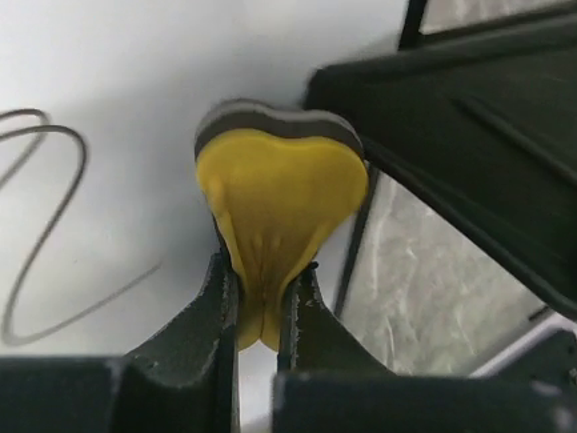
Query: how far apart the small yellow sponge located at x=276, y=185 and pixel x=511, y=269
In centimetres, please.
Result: The 3D distance between the small yellow sponge located at x=276, y=185 and pixel x=511, y=269 comes to 5.6 cm.
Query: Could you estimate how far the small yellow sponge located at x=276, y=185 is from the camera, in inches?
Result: In this image, the depth of the small yellow sponge located at x=276, y=185 is roughly 4.4 in.
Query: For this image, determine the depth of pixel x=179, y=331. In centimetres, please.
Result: From the viewpoint of this photo, pixel x=179, y=331 is 9.2 cm away.
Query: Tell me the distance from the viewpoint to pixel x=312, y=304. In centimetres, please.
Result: The camera is separated from pixel x=312, y=304 by 11.1 cm.
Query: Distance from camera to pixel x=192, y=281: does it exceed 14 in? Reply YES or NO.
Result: NO
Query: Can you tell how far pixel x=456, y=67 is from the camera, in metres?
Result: Relative to the camera, pixel x=456, y=67 sits at a depth of 0.114 m.
